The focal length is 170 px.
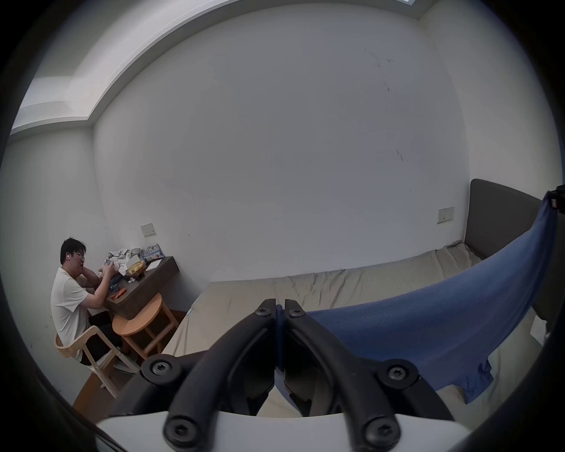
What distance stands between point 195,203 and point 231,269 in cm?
49.6

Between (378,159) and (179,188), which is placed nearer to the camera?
(378,159)

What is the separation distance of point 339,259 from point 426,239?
637 millimetres

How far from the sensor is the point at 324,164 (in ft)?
2.590

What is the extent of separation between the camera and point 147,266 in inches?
38.84

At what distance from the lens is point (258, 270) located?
3.449ft

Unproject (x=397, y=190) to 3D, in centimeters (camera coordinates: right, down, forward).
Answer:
(63.5, -20.3, 78.2)

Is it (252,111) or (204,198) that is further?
(204,198)

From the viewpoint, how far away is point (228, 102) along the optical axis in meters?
0.715

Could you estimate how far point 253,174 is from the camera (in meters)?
0.847

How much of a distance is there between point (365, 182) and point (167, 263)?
143.0cm

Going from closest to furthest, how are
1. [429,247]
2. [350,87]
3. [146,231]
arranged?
[350,87], [429,247], [146,231]

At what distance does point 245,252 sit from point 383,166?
93.8 cm

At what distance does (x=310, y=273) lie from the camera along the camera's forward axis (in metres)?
1.016

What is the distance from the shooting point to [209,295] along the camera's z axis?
3.259 ft

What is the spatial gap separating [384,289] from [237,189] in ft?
3.144

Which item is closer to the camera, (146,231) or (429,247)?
(429,247)

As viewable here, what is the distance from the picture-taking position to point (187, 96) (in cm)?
70.4

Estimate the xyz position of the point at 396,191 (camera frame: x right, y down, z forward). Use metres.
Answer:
(0.630, -0.196, 0.784)

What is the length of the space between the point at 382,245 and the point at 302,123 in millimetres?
823

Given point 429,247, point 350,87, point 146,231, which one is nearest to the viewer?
point 350,87

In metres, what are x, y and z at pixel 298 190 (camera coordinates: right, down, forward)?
(0.079, -0.190, 0.850)

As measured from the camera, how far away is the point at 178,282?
121.2 centimetres
